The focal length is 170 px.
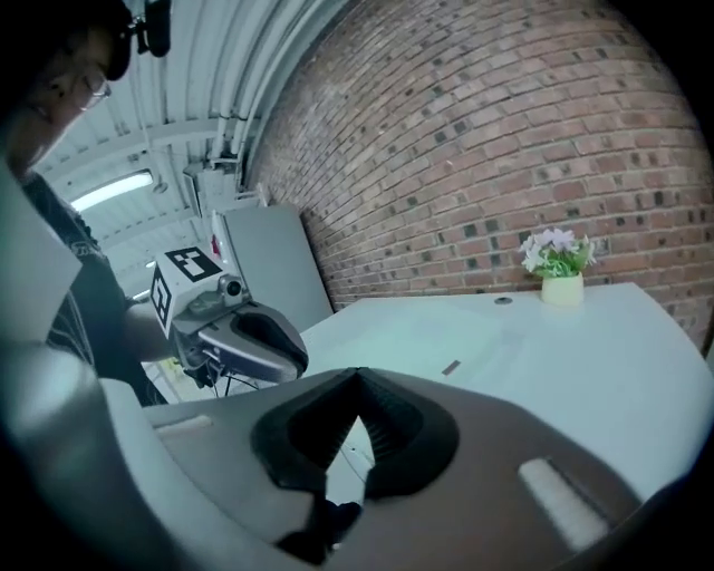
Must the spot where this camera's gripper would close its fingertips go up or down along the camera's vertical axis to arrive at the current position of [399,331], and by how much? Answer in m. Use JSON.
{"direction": "down", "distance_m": 0.093}

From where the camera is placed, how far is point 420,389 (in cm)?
7.2

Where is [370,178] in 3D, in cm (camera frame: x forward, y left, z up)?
(69.9, -6.6, 48.8)

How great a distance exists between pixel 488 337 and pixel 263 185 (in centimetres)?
211.8

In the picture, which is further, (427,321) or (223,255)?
(223,255)

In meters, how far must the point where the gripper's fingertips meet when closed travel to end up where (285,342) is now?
0.094

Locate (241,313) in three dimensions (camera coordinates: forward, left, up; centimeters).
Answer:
(16.6, 12.8, -3.2)

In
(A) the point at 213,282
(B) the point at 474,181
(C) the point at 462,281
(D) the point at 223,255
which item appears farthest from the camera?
(D) the point at 223,255

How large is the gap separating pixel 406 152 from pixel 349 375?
0.753m

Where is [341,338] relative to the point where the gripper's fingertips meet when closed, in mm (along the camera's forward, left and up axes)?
(488, 46, -140)

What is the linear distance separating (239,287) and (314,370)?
363 mm

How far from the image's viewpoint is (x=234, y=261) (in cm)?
81.2

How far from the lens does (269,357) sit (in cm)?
13.4

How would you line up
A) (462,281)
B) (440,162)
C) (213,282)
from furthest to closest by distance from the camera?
(462,281) > (440,162) > (213,282)

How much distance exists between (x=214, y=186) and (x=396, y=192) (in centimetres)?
243.8

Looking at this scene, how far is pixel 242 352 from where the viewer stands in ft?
0.412

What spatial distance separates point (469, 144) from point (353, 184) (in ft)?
1.794

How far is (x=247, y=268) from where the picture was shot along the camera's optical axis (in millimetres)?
857

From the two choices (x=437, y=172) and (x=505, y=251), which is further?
(x=437, y=172)

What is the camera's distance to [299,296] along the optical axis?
1070 mm

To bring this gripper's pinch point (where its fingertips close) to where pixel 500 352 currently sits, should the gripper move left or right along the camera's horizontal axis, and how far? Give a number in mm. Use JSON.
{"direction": "right", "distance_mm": 295}

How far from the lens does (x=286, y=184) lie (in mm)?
1206

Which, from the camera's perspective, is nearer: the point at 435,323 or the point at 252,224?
the point at 435,323

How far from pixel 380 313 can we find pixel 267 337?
0.564 meters

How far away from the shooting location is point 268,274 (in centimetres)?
93.9

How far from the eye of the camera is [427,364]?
0.333 m

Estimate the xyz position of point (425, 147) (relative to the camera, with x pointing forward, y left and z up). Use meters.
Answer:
(0.490, -0.251, 0.502)
